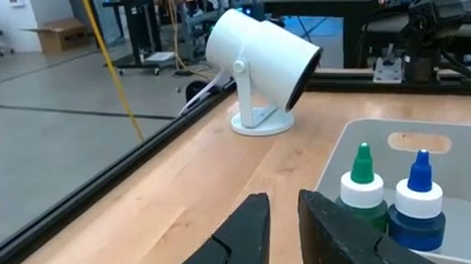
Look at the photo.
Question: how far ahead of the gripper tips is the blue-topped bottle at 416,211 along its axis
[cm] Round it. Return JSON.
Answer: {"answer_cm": 10}

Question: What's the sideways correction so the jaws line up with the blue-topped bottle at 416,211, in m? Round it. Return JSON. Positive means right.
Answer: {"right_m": 0.09}

